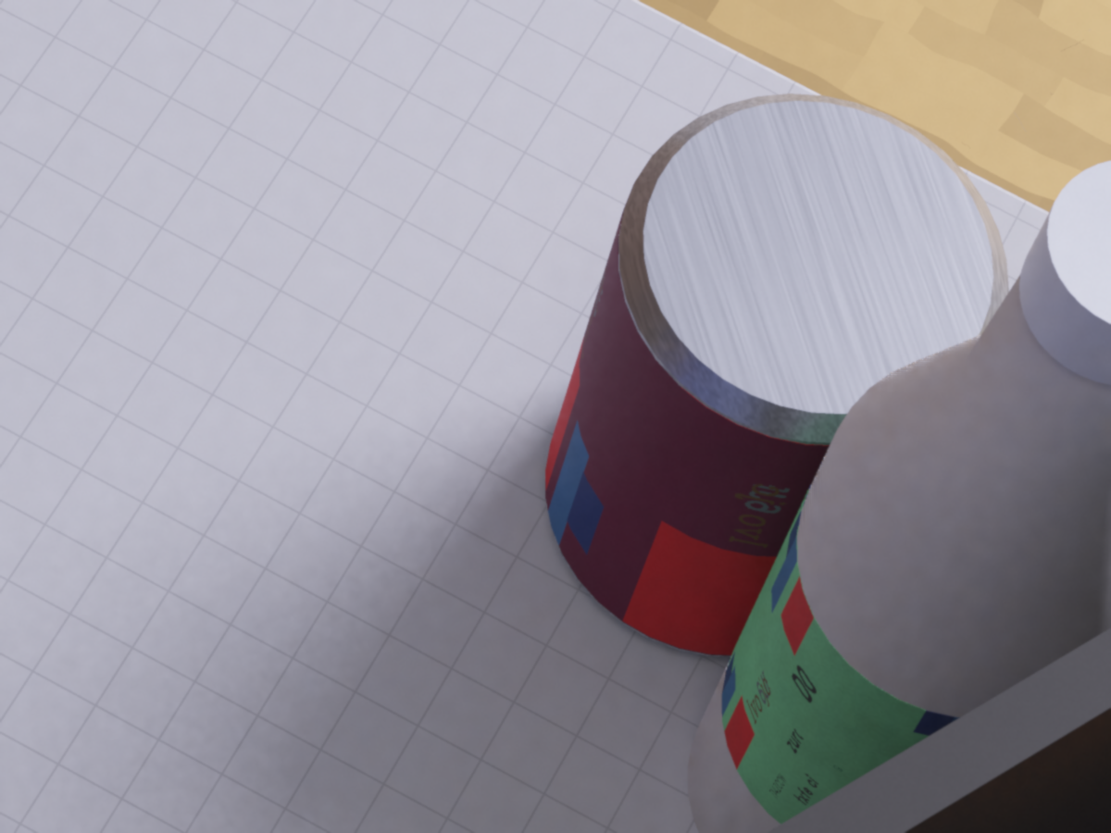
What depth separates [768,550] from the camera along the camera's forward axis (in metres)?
0.713

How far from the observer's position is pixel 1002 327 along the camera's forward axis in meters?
0.575

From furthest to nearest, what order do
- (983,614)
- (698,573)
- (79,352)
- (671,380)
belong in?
1. (79,352)
2. (698,573)
3. (671,380)
4. (983,614)

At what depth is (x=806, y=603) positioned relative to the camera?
0.647 metres

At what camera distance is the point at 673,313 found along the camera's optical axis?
0.674 m

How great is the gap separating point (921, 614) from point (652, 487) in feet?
0.340

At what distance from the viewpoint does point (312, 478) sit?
0.771 m

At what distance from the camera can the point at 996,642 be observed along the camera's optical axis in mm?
616

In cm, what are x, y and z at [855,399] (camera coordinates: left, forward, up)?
(-5.5, 67.1, 0.3)

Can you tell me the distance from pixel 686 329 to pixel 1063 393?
12.0 centimetres

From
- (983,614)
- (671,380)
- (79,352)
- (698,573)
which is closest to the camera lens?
(983,614)

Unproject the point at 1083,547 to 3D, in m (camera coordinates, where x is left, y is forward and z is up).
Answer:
(-0.086, 0.603, -0.021)

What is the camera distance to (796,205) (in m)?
0.688

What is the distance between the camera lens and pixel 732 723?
0.708 meters

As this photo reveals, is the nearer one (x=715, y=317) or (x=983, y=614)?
(x=983, y=614)

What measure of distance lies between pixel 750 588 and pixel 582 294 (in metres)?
0.098

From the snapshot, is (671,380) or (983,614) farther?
(671,380)

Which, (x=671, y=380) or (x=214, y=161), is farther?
(x=214, y=161)

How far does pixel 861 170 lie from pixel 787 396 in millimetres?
51

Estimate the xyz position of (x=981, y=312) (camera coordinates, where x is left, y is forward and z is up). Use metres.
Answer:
(-0.079, 0.683, 0.019)

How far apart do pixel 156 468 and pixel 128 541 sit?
18 millimetres

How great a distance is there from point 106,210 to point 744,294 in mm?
176

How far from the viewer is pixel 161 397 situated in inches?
30.51
